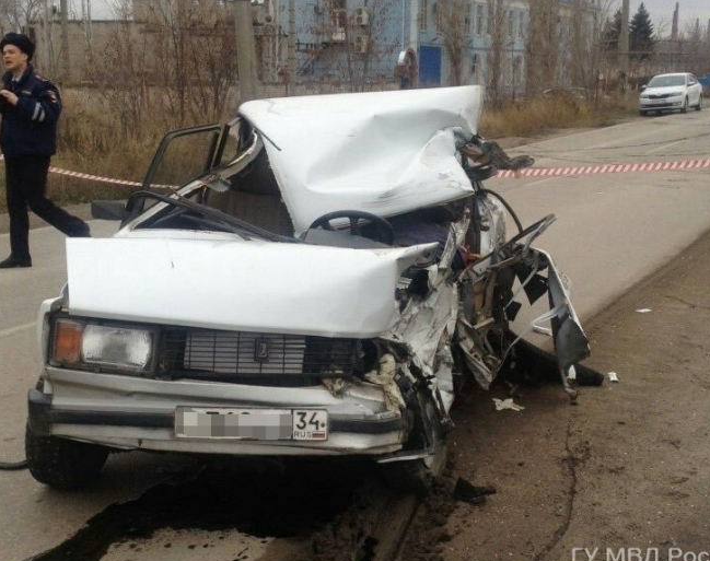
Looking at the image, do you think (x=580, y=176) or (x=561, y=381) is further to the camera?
(x=580, y=176)

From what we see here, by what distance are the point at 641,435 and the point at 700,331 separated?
2294 millimetres

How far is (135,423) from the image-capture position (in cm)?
367

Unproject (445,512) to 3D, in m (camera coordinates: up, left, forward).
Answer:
(-0.99, -0.39, 4.10)

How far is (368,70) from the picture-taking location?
2414 centimetres

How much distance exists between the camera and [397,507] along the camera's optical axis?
4.15 metres

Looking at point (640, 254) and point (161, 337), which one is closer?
point (161, 337)

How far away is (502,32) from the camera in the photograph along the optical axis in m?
34.6

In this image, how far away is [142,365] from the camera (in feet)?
12.2

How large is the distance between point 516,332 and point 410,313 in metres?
2.82

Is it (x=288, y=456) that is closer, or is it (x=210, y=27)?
(x=288, y=456)

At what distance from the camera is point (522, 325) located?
705 centimetres

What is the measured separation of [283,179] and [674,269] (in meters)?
5.63

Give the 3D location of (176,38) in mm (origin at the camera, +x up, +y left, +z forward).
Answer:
(4341, 3200, 17374)

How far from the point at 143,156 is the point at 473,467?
12520mm

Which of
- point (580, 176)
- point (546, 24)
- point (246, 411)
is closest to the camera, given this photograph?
point (246, 411)

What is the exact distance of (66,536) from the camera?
12.9ft

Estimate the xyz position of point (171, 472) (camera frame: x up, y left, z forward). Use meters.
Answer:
(-0.91, 0.87, 4.56)

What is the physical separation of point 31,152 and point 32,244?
2356mm

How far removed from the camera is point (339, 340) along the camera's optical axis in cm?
368

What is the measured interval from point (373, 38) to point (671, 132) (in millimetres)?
10003

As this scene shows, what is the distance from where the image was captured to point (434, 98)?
219 inches

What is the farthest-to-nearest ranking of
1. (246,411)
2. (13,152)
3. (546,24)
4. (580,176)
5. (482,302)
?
(546,24) → (580,176) → (13,152) → (482,302) → (246,411)
